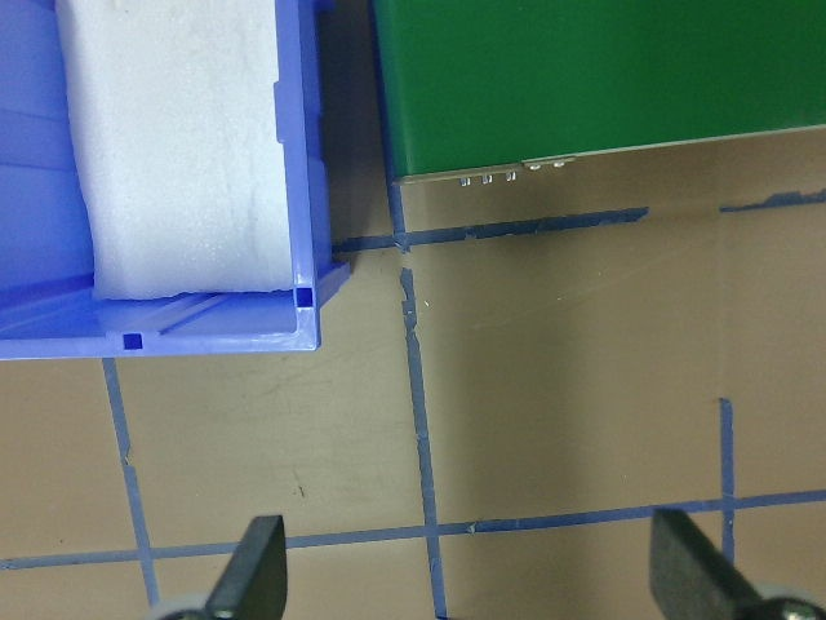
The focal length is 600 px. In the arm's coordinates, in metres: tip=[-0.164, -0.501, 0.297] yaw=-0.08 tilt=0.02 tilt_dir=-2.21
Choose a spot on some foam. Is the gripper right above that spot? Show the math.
Foam: at (171, 78)
Going straight down, the gripper lands at: (439, 336)
Gap right in the image ≈ -0.174 m
Gap up in the image ≈ 0.183 m
Image right, in the arm's axes = (cos(yaw), sin(yaw)) = (cos(-0.08), sin(-0.08)) = (0.997, -0.080)
Image up, in the arm's axes = (-sin(yaw), cos(yaw)) = (0.080, 0.997)
Move = gap right × image right + gap up × image up = -0.174 × (0.997, -0.080) + 0.183 × (0.080, 0.997) = (-0.159, 0.196) m
Goal = tip + move = (-0.164, -0.501) + (-0.159, 0.196) = (-0.323, -0.305) m
Length of the move = √((-0.159)² + 0.196²) = 0.252 m
Lined up (within 0.02 m)? 0.252 ≥ 0.02, so no
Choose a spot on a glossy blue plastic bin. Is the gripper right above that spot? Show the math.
Glossy blue plastic bin: at (49, 313)
Going straight down, the gripper lands at: (439, 336)
Gap right in the image ≈ -0.243 m
Gap up in the image ≈ 0.034 m
Image right, in the arm's axes = (cos(yaw), sin(yaw)) = (cos(-0.08), sin(-0.08)) = (0.997, -0.080)
Image up, in the arm's axes = (-sin(yaw), cos(yaw)) = (0.080, 0.997)
Move = gap right × image right + gap up × image up = -0.243 × (0.997, -0.080) + 0.034 × (0.080, 0.997) = (-0.240, 0.053) m
Goal = tip + move = (-0.164, -0.501) + (-0.240, 0.053) = (-0.404, -0.448) m
Length of the move = √((-0.240)² + 0.053²) = 0.246 m
Lined up (within 0.02 m)? 0.246 ≥ 0.02, so no
